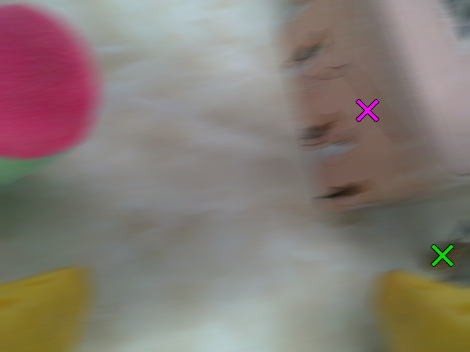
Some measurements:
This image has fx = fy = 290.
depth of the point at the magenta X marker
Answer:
17.1 cm
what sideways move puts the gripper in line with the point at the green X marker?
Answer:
Right 16.6 cm
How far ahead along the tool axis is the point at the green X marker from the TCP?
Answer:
10.8 cm
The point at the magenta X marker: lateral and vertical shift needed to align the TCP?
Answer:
Right 8.0 cm / up 3.3 cm
